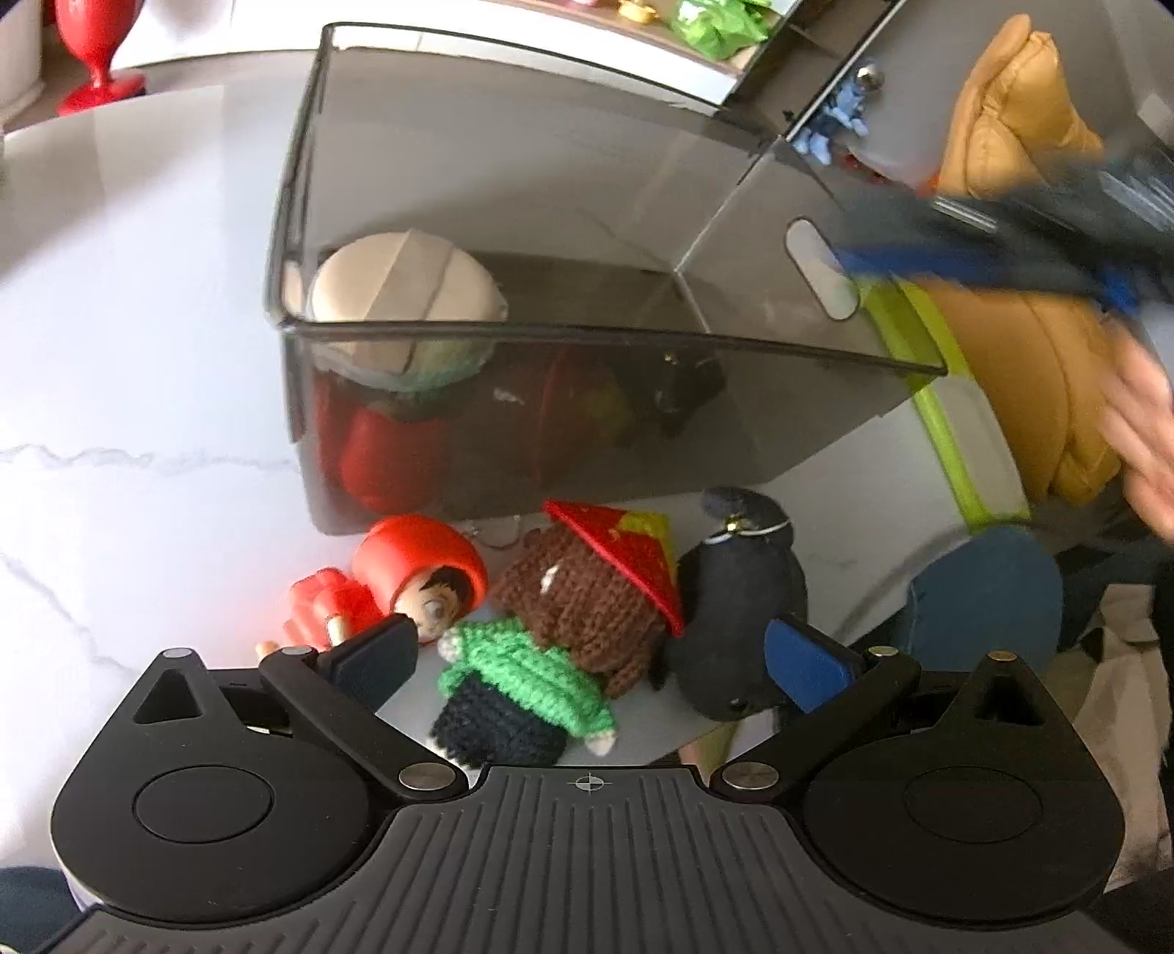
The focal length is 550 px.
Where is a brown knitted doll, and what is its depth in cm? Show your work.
Location: (588, 597)
Edges: (490, 597), (634, 685)
Apparent size = sqrt((634 - 490)^2 + (685 - 597)^2) = 169 px
Physical size: about 6.6 cm
Depth = focal length * physical size / apparent size = 550 * 6.6 / 169 = 21.5 cm
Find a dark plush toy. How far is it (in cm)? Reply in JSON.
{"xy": [739, 577], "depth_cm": 22.1}
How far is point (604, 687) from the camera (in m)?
0.209
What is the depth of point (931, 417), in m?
0.496
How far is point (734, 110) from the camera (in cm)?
180.0
